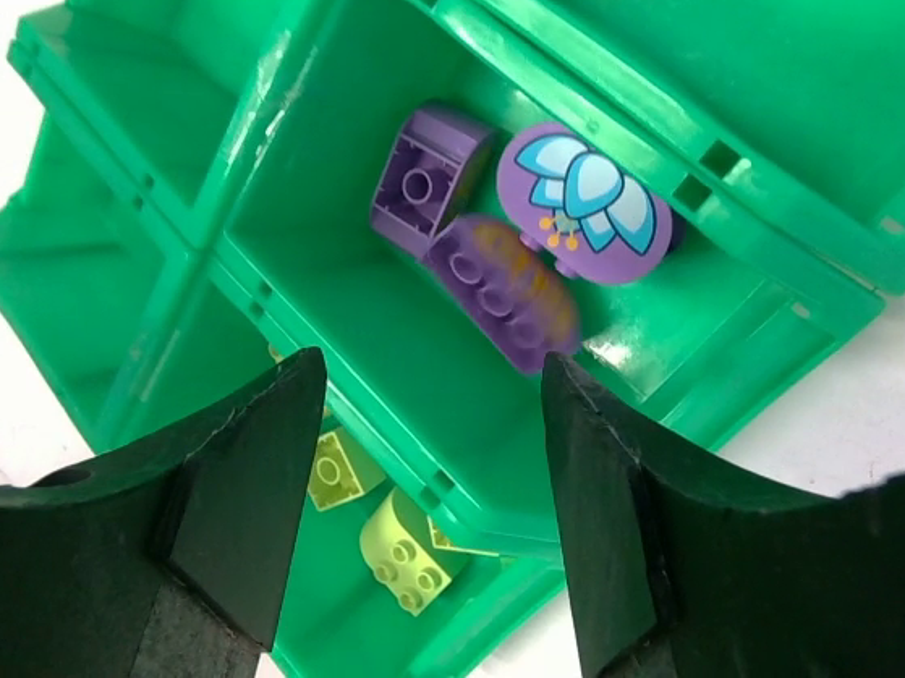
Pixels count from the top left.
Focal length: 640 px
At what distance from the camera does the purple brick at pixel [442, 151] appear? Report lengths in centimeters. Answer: In this image, the depth of the purple brick at pixel [442, 151] is roughly 24.1 centimeters.
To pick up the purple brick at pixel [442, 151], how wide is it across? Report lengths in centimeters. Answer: The purple brick at pixel [442, 151] is approximately 3.3 centimeters in width.
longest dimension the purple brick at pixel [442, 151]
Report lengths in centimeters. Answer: The overall length of the purple brick at pixel [442, 151] works out to 5.7 centimeters.
